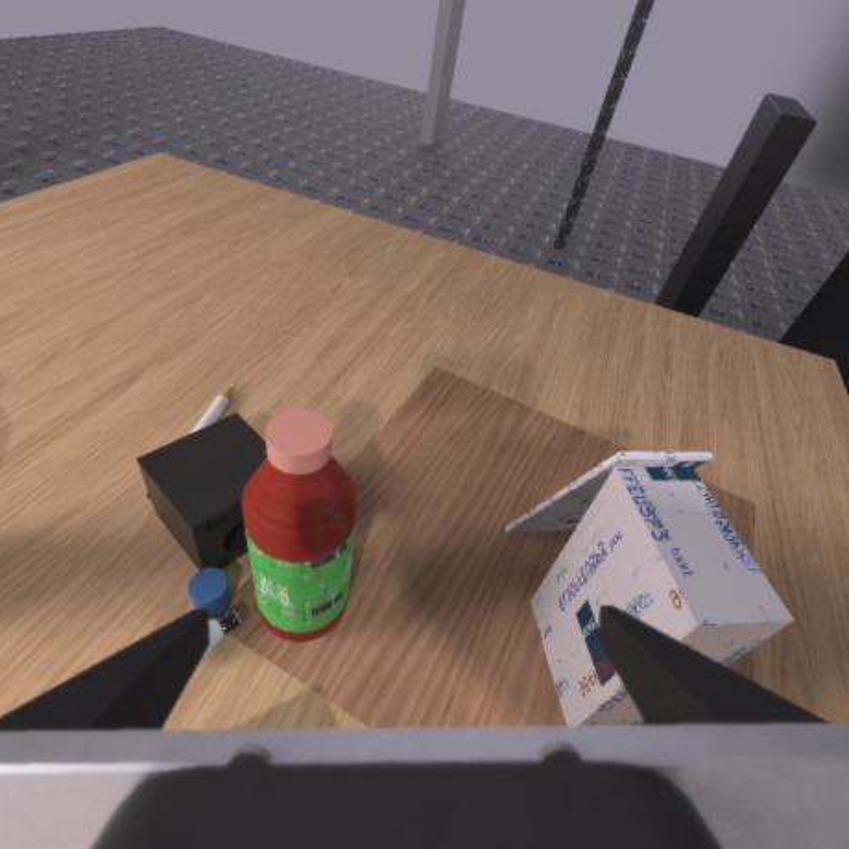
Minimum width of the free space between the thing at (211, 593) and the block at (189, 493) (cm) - 0.6 centimeters
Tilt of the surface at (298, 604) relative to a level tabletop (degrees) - 90°
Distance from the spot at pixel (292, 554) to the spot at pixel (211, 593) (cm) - 9.8 centimeters
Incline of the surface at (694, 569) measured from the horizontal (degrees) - 0°
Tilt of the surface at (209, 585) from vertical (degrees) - 90°
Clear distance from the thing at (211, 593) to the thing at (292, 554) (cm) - 1.6 centimeters
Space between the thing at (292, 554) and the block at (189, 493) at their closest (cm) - 2.5 centimeters
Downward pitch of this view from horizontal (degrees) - 43°
